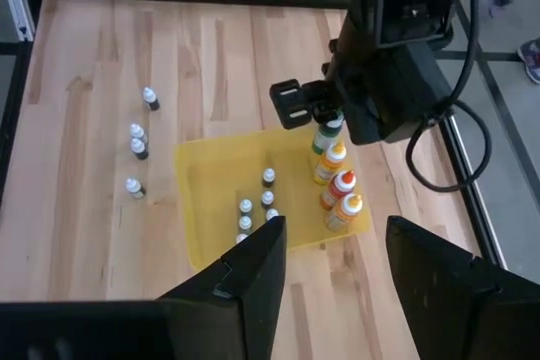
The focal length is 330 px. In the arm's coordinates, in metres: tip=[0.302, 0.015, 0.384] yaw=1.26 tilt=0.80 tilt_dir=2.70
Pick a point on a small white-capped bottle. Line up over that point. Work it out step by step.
Small white-capped bottle: at (135, 188)
Where the gripper would land: (282, 304)
Offset right in the image ≈ -0.217 m
Offset up in the image ≈ 0.150 m
Image right, in the arm's axes = (cos(yaw), sin(yaw)) = (cos(1.26), sin(1.26)) = (0.306, 0.952)
Image up, in the arm's axes = (-sin(yaw), cos(yaw)) = (-0.952, 0.306)
Move = offset right × image right + offset up × image up = -0.217 × (0.306, 0.952) + 0.150 × (-0.952, 0.306) = (-0.209, -0.161) m
New position = tip + move = (0.302, 0.015) + (-0.209, -0.161) = (0.093, -0.146) m
Distance to move = √((-0.209)² + (-0.161)²) = 0.264 m
Already lined up (within 0.02 m)? 0.264 ≥ 0.02, so no
